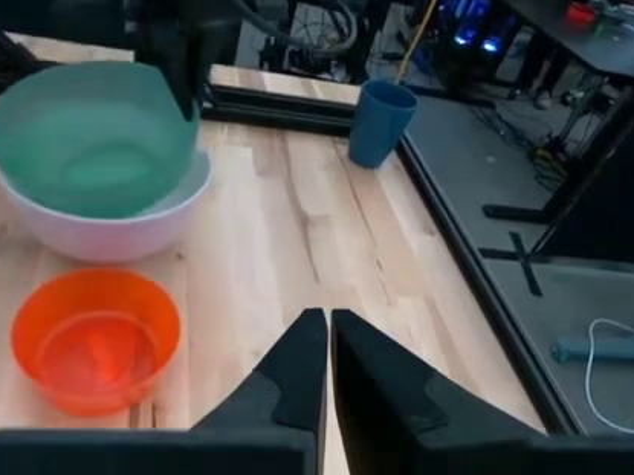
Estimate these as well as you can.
Is the target, the green plastic bowl at [90, 133], left or right of where the fingers are?
(A) right
(B) left
B
Along the gripper's axis, how far is the large white bowl at [98, 240] ahead of the jaws?
(A) 0.274 meters
(B) 1.171 meters
(C) 0.567 meters
(D) 0.133 meters
A
In the left-right direction, how far is the large white bowl at [98, 240] from the fingers?
(A) 0.155 meters right
(B) 0.155 meters left
B
How much does the wrist need to advance for the fingertips to be even with the green plastic bowl at [90, 133]?
(A) 0.677 meters
(B) 0.378 meters
B
